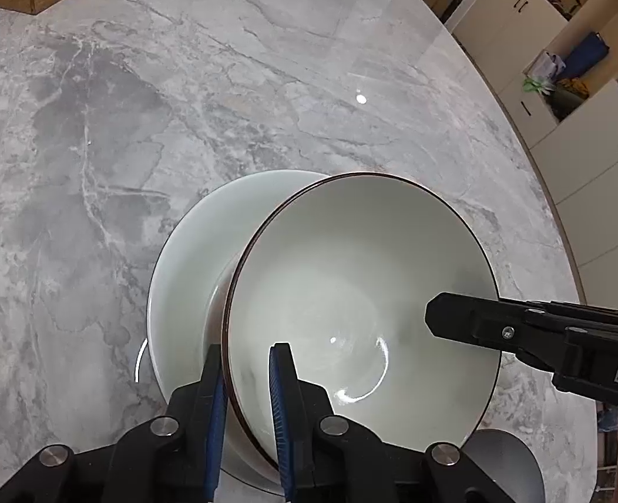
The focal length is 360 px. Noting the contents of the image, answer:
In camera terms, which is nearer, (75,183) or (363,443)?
(363,443)

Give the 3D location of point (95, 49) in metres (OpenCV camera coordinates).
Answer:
(-0.178, -0.182, 0.241)

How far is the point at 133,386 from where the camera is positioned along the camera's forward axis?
164 mm

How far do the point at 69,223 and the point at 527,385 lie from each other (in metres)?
0.398

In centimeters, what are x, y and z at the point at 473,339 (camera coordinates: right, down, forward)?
(7.2, 3.6, 14.2)

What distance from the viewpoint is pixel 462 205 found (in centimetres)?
33.8

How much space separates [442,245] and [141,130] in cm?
20.8

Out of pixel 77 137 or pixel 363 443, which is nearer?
pixel 363 443

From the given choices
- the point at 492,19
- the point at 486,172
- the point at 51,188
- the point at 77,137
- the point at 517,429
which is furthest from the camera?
the point at 492,19

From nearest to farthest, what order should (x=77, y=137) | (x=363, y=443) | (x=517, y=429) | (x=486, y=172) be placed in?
(x=363, y=443)
(x=77, y=137)
(x=517, y=429)
(x=486, y=172)

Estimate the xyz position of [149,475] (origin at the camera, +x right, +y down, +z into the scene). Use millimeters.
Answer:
(-29, 44, 55)

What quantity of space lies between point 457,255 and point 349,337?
0.065m

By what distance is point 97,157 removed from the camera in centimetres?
20.5

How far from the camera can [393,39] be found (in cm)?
45.0

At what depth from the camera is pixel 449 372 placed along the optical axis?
167mm

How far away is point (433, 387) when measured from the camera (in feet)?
0.548

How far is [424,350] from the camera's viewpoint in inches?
6.83

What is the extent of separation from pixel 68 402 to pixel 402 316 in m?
0.178

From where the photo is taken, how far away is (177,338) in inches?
5.43

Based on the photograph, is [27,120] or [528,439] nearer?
[27,120]

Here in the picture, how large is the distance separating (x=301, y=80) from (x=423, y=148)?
0.138m

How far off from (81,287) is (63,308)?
0.63 inches

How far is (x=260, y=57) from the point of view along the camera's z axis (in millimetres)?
310
